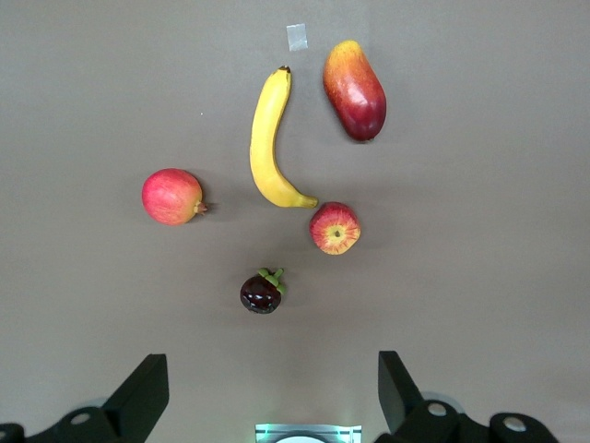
need width of the small red apple at (335, 228)
[cm] Digits only.
6.8
How distant is the banana at (273, 185) from the small red apple at (335, 228) in cm? Digits only.
10.2
Not the length, the width: how wide is the dark purple fruit at (261, 293) in cm? Digits only.
6.4
